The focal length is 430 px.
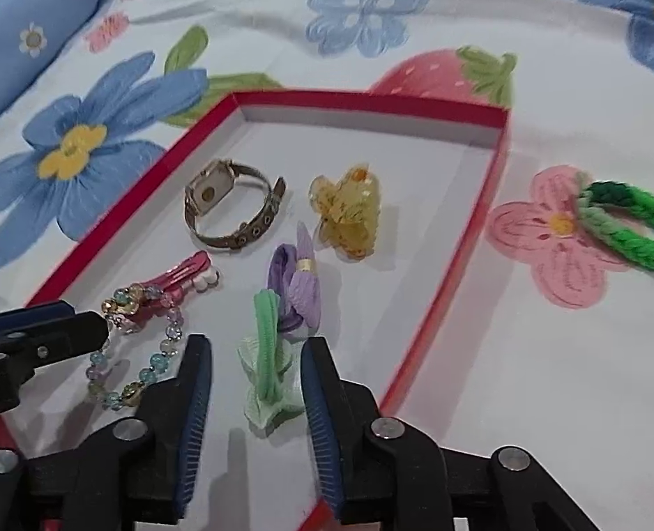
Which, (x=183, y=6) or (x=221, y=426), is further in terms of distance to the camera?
(x=183, y=6)

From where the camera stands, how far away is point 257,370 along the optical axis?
0.170 meters

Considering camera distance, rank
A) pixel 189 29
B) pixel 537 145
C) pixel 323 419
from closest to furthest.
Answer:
pixel 323 419
pixel 537 145
pixel 189 29

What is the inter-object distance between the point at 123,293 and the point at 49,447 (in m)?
0.096

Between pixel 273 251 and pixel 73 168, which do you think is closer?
pixel 273 251

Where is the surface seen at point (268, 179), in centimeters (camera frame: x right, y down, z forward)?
(-3.7, -5.4, 26.6)

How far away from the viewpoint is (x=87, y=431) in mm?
181

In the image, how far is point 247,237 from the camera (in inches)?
9.28

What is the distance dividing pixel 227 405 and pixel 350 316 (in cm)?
6.7

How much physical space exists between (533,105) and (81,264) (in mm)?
300

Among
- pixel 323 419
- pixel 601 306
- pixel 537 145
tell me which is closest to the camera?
pixel 323 419

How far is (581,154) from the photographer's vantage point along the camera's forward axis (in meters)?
0.202

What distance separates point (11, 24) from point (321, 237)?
22.59 inches

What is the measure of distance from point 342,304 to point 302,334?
0.081 feet

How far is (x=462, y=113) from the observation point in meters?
0.226

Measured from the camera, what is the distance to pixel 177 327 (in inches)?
8.30

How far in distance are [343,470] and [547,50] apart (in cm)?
29.5

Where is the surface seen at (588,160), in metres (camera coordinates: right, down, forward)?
(0.145, -0.053, 0.199)

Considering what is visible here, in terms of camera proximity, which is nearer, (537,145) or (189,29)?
(537,145)

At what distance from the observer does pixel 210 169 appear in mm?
257

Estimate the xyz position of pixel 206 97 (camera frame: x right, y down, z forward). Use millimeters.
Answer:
(-99, -143, 333)

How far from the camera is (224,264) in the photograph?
23.2cm

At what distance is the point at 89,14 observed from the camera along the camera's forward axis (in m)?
0.507
